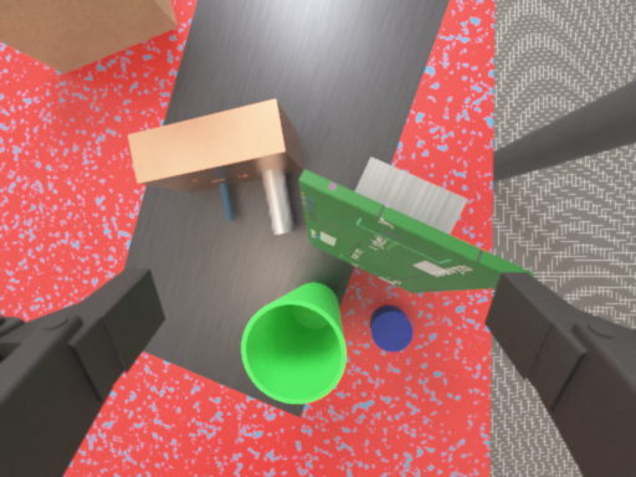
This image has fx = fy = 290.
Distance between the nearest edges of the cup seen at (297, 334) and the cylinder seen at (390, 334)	3.0 cm
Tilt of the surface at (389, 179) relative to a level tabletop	0°
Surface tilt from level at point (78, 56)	90°
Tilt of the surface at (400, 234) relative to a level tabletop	72°
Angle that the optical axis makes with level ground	82°
